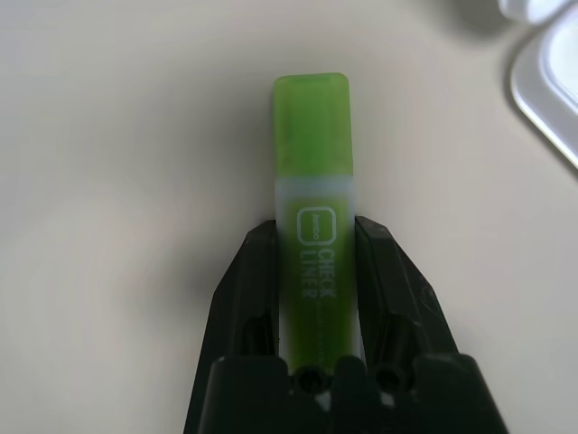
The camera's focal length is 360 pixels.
Input: Tell me if the point at (393, 221) is nearer to the camera than 50 mm. Write 1 for yes and 0 for no.
Output: 0
Input: From the camera, how far is the light-green stick @ (312, 173)? No need to be exact.
Output: 108 mm
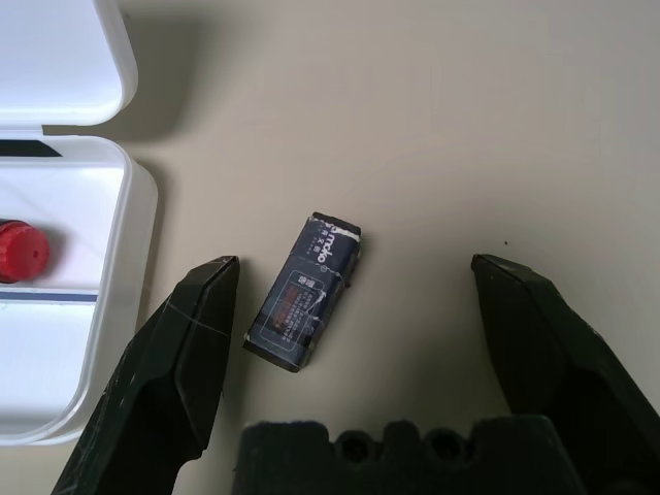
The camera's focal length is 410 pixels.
Input: Tell me if the point at (270, 376) is nearer to the camera than 71 mm. Write 1 for yes and 0 for no.
Output: 0
Input: From the camera, how far is the small dark eraser @ (306, 292)? No need to be exact.
Output: 105 mm
